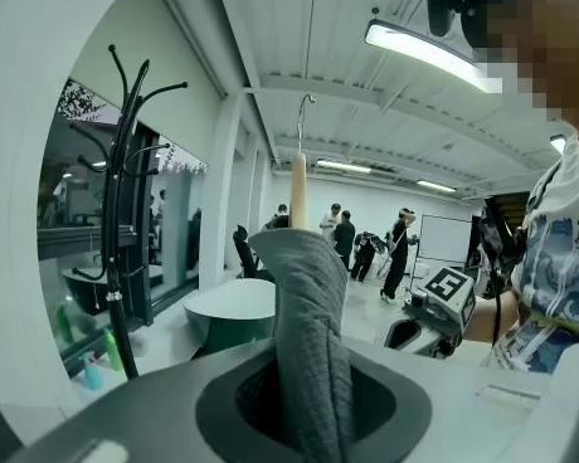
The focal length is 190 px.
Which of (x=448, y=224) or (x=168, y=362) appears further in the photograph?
(x=448, y=224)

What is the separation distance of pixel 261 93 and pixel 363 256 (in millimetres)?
3697

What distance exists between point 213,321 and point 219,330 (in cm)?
8.2

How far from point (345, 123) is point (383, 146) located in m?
1.087

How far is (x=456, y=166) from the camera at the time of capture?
3.260 meters

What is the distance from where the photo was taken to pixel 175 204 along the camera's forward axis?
177.3cm

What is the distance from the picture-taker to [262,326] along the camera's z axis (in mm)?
1224

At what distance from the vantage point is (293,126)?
10.671 feet

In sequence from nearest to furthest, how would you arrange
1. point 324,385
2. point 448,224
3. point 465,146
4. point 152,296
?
1. point 324,385
2. point 152,296
3. point 465,146
4. point 448,224

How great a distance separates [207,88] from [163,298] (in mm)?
2001

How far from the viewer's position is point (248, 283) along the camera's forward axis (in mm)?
2069

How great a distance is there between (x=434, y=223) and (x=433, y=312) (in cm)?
431.6

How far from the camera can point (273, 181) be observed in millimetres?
4487

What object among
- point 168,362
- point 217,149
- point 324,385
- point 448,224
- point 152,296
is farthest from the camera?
point 448,224

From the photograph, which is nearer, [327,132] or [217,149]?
[217,149]

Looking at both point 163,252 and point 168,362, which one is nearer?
point 168,362

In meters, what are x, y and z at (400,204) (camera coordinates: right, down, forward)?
(2.751, -0.711, 4.253)

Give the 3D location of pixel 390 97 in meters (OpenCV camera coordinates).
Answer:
(1.064, -1.493, 1.682)

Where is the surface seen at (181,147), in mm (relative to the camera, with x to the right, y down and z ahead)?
(-906, -705, 1450)

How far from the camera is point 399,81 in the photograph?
148.9 centimetres

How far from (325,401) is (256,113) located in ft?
10.503

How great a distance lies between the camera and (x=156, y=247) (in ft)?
5.230

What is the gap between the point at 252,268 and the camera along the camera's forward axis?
251.7 centimetres
